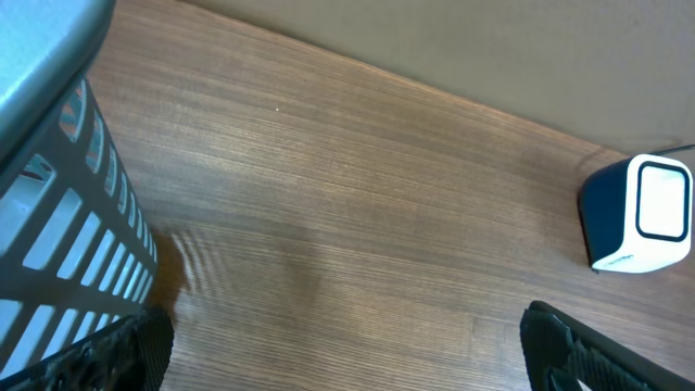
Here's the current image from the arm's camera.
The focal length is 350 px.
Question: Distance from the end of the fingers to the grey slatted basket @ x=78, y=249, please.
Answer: About 11.9 cm

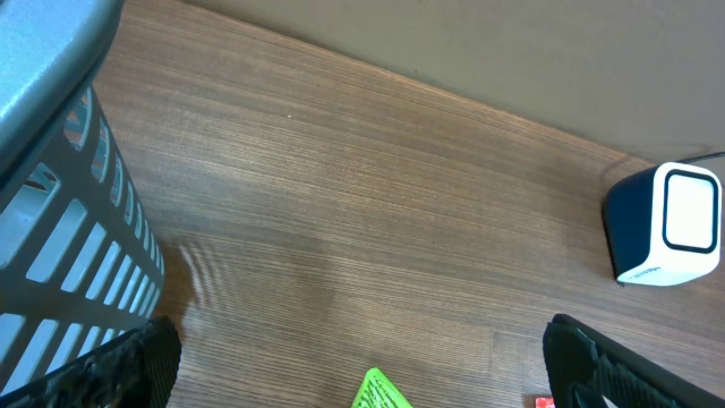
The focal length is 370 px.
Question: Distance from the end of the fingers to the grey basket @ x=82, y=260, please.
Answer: About 12.7 cm

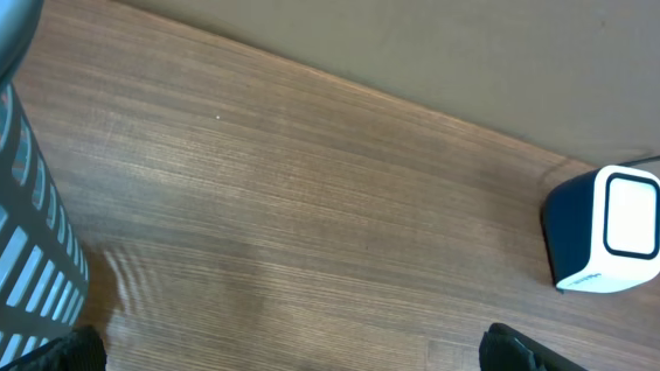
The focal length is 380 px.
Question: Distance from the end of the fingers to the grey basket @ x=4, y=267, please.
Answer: About 13.0 cm

